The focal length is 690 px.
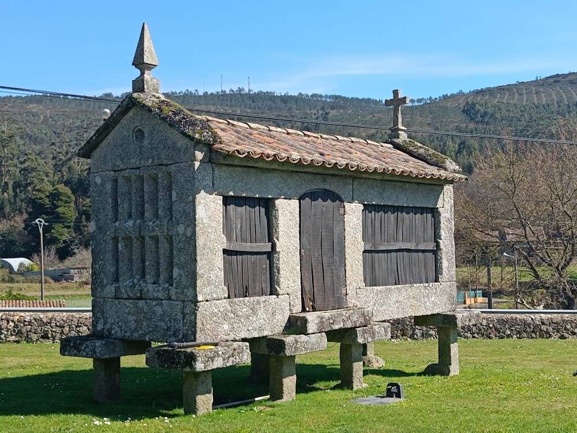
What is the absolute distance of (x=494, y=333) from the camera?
16.3 meters

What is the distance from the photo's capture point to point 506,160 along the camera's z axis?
82.3 feet

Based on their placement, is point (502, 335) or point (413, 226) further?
point (502, 335)

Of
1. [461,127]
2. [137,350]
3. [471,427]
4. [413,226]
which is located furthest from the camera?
[461,127]

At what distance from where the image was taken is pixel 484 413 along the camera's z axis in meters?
7.52

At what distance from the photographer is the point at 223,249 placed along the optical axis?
292 inches

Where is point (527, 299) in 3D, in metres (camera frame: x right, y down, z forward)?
(8.66, 3.00, 25.00)

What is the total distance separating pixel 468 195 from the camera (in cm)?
2820

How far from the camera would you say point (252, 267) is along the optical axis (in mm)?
7715

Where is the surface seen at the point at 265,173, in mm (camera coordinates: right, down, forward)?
(-266, -489, 7859)

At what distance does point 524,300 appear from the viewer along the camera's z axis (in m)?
25.0

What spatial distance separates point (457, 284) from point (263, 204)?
2616 centimetres

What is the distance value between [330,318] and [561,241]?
58.3 ft

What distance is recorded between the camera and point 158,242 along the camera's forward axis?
24.7ft

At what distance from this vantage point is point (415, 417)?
7324 millimetres

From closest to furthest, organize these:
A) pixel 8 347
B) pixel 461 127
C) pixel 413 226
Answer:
pixel 413 226
pixel 8 347
pixel 461 127

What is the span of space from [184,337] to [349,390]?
2.77 metres

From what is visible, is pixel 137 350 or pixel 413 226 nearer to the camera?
pixel 137 350

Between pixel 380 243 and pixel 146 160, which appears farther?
pixel 380 243

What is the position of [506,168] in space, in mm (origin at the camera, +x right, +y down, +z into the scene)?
(7732, -1710, 24516)

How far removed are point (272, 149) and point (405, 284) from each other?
316 cm

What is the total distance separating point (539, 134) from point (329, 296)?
162 ft

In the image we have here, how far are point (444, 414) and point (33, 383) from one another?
589cm
